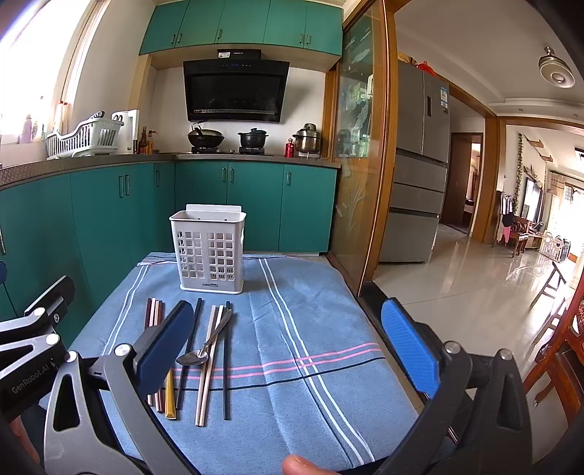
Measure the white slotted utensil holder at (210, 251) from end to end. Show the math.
Real size ≈ 18.7 cm
Edge pixels: (204, 292), (208, 204)
Apparent size = √((208 - 204)² + (292 - 204)²) = 88 px
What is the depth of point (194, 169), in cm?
154.8
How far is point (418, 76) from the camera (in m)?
1.342
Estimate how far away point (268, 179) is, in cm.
166.7
